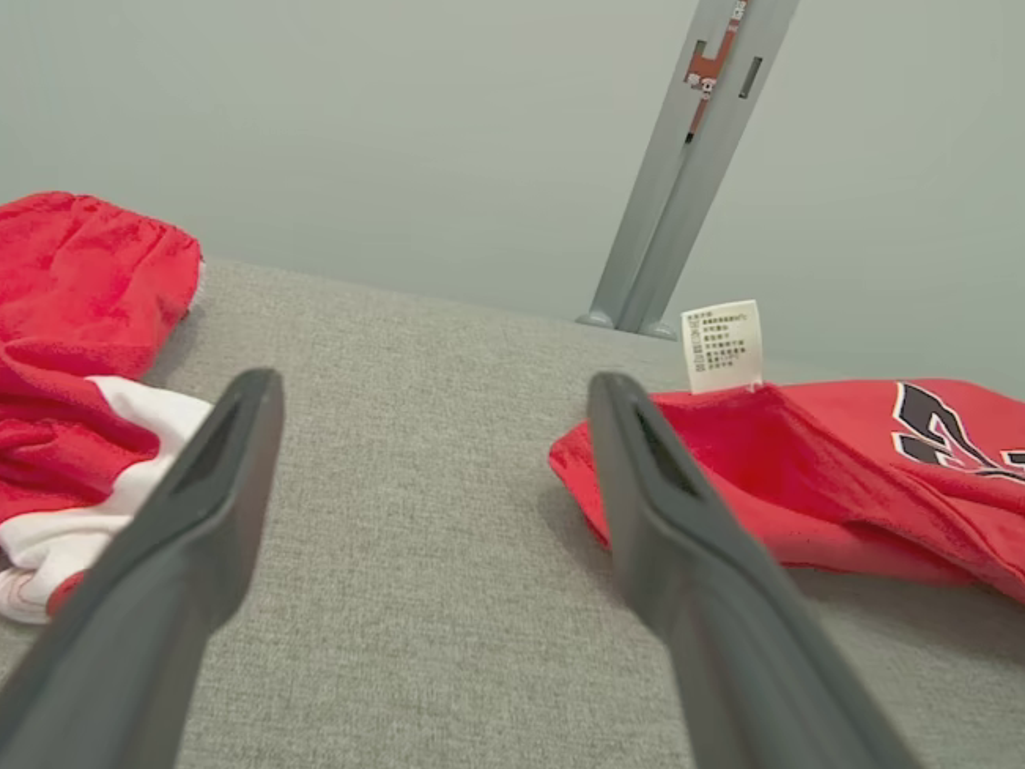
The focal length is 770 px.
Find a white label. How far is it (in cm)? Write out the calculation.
Position in the image: (721, 326)
Endpoints: (717, 306), (728, 387)
Span in pixels = √((728 − 717)² + (387 − 306)²) = 82 px
Actual span ≈ 2.9 cm
Depth = focal length × actual span ÷ span in pixels = 770 × 2.9 ÷ 82 = 27.2 cm
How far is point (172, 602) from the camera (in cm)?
7.2
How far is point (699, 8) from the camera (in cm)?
62.0
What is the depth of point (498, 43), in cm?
63.6
